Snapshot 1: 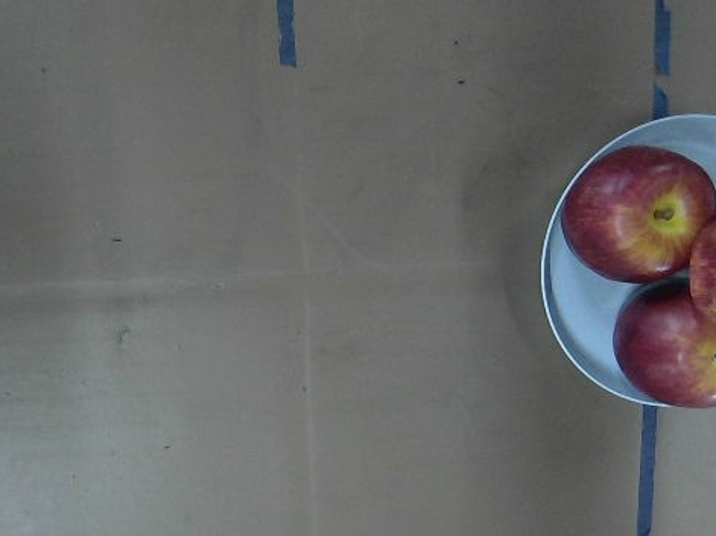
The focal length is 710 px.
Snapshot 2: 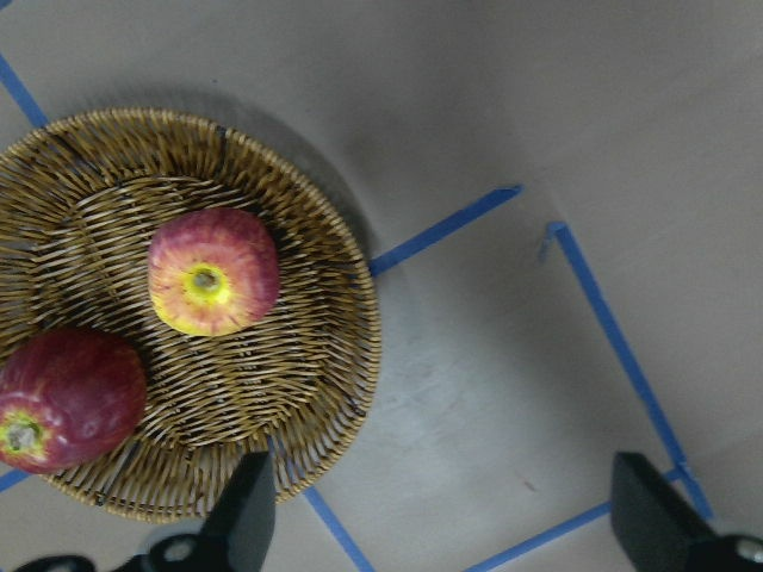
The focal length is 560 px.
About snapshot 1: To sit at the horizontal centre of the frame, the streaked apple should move left.
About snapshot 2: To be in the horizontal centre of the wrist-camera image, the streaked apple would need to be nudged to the right.
